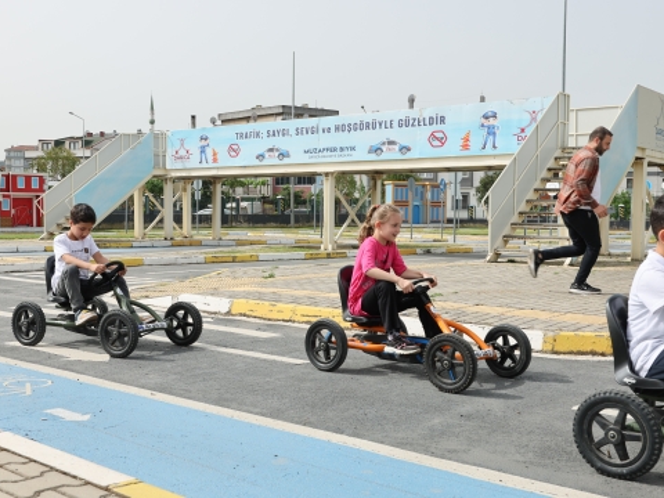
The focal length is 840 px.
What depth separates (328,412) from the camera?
16.8ft

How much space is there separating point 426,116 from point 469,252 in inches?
272

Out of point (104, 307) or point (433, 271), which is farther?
point (433, 271)

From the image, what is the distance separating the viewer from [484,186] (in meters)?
80.2

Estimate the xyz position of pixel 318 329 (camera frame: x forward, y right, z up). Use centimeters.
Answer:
(653, -10, -63)

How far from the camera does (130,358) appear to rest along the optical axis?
6946mm

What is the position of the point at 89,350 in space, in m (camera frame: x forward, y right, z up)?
(7.36, -2.15, -0.90)

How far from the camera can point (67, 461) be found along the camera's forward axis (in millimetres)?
3923

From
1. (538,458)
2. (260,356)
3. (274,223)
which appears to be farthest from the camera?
(274,223)

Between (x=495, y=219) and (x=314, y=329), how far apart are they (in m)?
10.6

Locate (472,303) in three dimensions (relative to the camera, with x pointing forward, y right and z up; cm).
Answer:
(962, 161, -63)

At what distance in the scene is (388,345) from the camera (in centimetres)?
614

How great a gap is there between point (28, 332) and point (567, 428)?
5.03m

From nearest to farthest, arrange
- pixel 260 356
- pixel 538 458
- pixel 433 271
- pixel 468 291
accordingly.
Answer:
1. pixel 538 458
2. pixel 260 356
3. pixel 468 291
4. pixel 433 271

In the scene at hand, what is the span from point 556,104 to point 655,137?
252 centimetres

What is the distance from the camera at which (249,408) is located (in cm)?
521

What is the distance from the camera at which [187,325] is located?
761 centimetres

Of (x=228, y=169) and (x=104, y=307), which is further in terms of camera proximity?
(x=228, y=169)

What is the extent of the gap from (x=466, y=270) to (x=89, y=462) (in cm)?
1136

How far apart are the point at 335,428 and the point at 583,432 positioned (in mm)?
1400

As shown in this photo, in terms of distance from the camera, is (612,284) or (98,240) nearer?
(612,284)

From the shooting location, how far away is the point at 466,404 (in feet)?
17.5

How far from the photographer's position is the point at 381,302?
6168 millimetres
